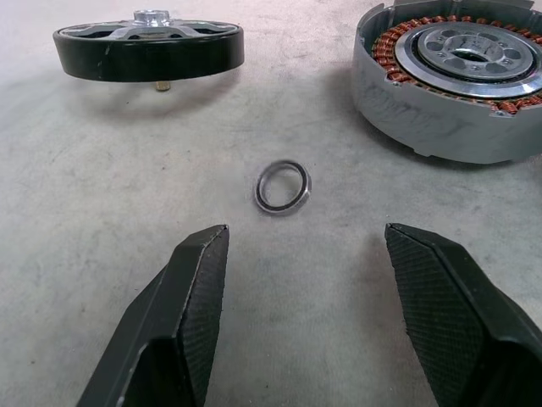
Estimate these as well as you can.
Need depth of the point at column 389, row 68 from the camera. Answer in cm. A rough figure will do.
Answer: 13 centimeters
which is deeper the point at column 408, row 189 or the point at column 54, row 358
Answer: the point at column 408, row 189
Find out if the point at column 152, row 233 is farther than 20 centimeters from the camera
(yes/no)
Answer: no
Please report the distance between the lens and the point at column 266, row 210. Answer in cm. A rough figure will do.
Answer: 12 centimeters
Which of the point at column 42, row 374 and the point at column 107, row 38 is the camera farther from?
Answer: the point at column 107, row 38
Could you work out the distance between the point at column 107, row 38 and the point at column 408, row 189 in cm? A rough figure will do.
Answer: 13 centimeters
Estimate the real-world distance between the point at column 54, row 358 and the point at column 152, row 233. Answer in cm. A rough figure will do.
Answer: 4 centimeters
